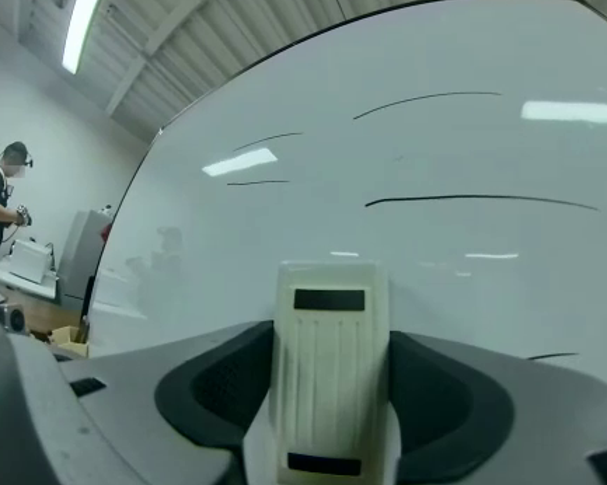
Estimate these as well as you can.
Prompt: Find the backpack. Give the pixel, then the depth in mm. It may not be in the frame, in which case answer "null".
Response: null

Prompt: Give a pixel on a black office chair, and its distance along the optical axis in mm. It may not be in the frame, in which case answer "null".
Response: null

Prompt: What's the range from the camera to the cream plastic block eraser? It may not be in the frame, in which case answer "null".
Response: The camera is separated from the cream plastic block eraser by 94 millimetres.

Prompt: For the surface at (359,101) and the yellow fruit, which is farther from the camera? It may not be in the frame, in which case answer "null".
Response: null

